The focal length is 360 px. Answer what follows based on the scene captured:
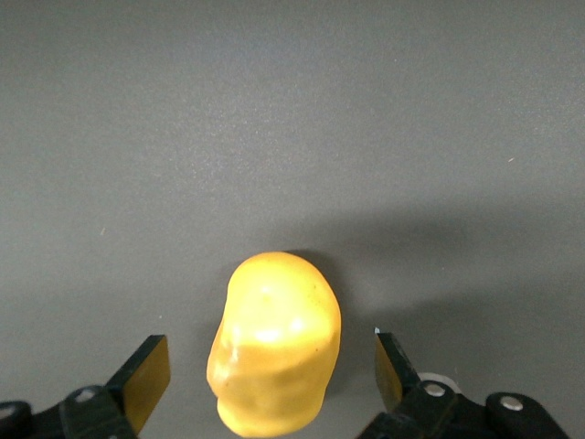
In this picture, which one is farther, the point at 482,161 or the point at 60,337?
the point at 60,337

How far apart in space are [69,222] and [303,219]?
0.14m

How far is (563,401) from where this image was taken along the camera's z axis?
0.19m

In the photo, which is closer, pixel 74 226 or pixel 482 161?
pixel 482 161

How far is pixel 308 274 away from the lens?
16.0cm

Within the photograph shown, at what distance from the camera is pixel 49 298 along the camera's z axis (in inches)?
8.18

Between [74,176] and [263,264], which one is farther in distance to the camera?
[74,176]

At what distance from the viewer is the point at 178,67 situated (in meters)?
0.19

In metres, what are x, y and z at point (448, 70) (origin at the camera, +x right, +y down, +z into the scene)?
(0.078, -0.078, 0.180)

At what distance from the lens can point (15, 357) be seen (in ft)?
0.70

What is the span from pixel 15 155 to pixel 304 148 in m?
0.17

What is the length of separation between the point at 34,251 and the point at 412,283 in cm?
21.8

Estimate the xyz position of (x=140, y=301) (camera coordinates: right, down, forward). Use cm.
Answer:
(-8.9, 4.5, 20.3)

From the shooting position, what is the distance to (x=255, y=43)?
187mm

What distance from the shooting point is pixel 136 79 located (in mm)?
194

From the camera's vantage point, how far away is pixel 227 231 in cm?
19.6

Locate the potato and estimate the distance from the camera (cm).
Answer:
[275,353], 14.9 cm

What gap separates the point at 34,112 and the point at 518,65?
26.3 centimetres
